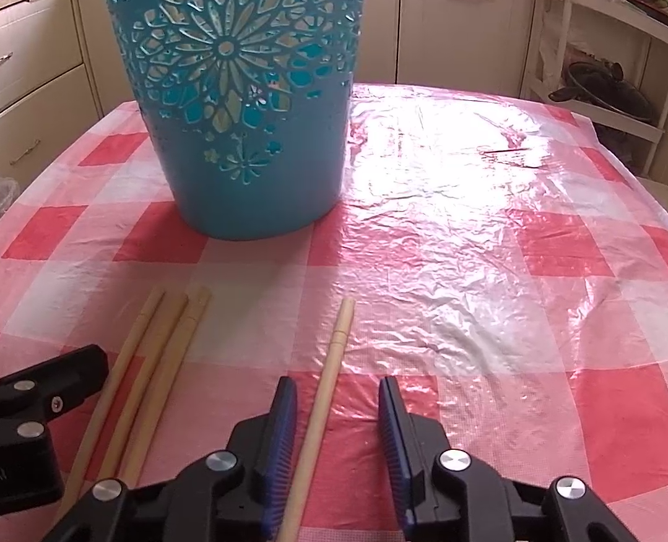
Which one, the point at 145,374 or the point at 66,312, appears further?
the point at 66,312

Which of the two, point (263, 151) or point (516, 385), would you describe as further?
point (263, 151)

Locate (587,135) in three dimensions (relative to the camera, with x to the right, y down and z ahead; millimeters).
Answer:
(257, -144, 309)

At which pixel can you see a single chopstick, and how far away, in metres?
(321,409), 0.123 metres

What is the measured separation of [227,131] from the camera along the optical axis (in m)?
0.15

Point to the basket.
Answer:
(241, 69)

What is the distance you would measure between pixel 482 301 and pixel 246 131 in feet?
0.41

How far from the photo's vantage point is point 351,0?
0.13m

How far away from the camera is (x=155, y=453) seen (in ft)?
0.36

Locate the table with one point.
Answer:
[525, 317]

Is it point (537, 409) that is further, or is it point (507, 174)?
point (507, 174)

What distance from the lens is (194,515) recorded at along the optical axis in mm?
57

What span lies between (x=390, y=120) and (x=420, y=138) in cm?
4.0

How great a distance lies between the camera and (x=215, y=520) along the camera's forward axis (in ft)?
0.19

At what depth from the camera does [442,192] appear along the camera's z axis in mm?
220

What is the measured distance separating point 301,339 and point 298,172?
0.08 meters

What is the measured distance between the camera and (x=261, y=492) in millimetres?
70

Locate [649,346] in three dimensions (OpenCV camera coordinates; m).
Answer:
(0.148, 0.032, 0.130)

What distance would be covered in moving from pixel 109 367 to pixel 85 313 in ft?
0.13

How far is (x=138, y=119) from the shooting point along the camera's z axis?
32.9cm
